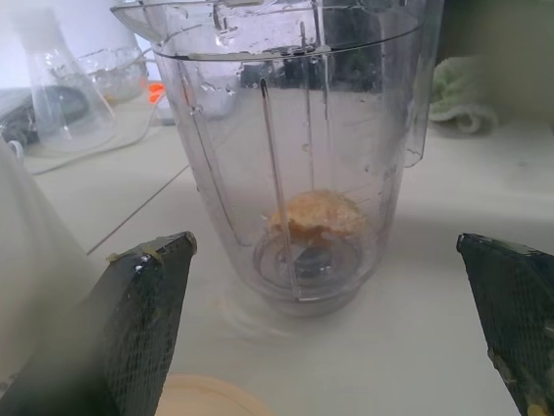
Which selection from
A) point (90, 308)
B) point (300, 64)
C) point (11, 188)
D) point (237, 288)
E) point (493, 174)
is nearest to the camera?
point (90, 308)

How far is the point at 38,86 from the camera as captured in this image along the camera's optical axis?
507 mm

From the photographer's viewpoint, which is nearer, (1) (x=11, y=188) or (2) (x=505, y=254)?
(2) (x=505, y=254)

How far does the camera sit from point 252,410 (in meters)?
0.169

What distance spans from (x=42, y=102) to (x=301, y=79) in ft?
1.623

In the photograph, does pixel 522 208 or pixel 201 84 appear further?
pixel 522 208

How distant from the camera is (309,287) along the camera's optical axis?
0.222 m

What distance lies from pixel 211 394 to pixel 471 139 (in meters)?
0.393

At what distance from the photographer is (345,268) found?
0.221 meters

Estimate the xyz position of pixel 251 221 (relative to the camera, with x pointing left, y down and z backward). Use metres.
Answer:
(0.013, 0.007, -0.201)

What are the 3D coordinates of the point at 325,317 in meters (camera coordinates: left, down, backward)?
(-0.030, 0.068, -0.238)

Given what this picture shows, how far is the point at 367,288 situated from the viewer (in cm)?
25.3

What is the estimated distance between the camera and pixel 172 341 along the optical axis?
0.083 m

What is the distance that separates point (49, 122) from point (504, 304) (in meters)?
0.581

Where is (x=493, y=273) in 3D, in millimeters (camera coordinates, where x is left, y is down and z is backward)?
(-47, 14, -81)

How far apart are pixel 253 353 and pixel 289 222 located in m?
0.085

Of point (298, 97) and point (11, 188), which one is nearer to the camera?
point (298, 97)

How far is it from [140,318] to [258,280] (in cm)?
16.6

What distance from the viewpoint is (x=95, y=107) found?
1.803ft

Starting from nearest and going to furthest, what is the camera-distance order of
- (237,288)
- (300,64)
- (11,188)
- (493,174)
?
(300,64)
(11,188)
(237,288)
(493,174)

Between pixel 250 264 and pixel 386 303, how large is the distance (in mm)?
90

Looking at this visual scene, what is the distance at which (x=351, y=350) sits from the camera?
215 mm

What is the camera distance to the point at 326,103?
5.83 inches
